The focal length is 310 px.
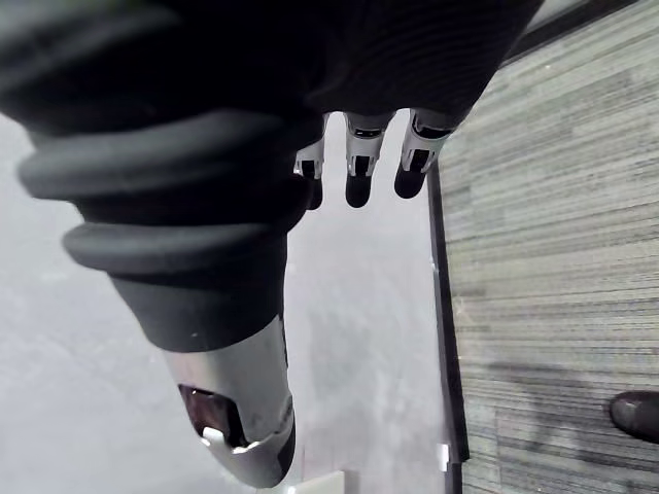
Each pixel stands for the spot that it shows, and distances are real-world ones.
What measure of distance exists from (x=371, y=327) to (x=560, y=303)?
0.354 m

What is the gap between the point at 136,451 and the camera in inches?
9.17

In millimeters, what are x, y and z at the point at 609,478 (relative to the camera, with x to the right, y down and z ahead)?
(429, 328, 452)

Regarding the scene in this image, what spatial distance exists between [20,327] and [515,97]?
88.5 centimetres

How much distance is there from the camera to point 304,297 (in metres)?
0.386

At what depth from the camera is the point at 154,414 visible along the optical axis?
24.7 cm

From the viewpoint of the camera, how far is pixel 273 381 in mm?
72

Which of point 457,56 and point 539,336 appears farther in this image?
point 539,336

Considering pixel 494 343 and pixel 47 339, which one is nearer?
pixel 47 339

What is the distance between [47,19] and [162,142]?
0.054 ft

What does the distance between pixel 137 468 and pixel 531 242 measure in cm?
68.3

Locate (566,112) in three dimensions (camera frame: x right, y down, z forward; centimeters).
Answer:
(47.9, -28.7, 60.6)

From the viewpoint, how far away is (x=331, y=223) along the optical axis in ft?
1.477

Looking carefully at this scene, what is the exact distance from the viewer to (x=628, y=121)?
1.742ft

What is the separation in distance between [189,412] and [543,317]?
653 millimetres

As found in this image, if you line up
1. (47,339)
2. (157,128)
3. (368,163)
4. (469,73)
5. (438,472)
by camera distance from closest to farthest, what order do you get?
(157,128) < (469,73) < (368,163) < (47,339) < (438,472)

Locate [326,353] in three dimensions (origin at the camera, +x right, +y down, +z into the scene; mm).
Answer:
(6, 120, 397)

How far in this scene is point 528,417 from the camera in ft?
1.774

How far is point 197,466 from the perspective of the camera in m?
0.262

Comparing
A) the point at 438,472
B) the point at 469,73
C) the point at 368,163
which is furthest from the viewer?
the point at 438,472

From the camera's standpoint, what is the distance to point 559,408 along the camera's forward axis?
20.27 inches

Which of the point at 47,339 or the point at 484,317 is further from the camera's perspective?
the point at 484,317
